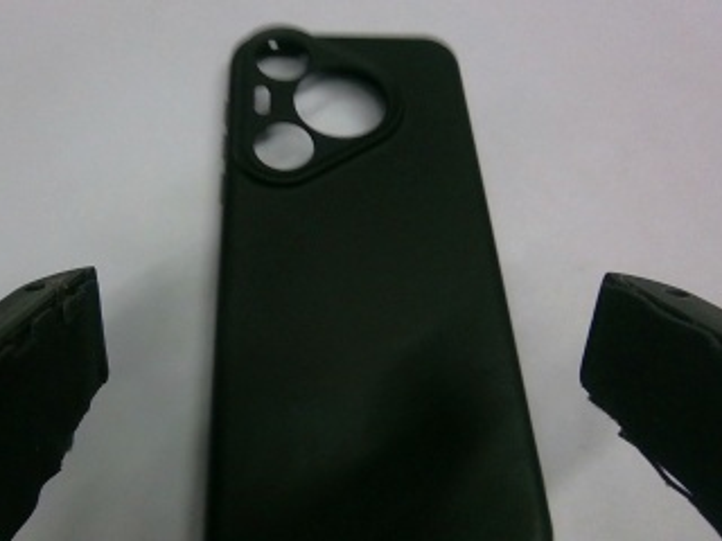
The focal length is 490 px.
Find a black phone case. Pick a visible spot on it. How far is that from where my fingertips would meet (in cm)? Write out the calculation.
Where the fingertips would meet: pixel (339, 303), depth ≈ 11.4 cm
Black phone case: pixel (373, 436), depth ≈ 11.2 cm
Forward = object depth − fingertip depth = 11.2 − 11.4 = -0.2 cm
Right of the fingertips ≈ 0.8 cm
Down from the fingertips ≈ 3.0 cm
Straight-line distance = √(forward² + right² + down²) = √((-0.2)² + 0.8² + 3.0²) = 3.1 cm
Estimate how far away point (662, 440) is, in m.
0.076
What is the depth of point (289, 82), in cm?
15.4
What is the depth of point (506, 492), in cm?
10.8
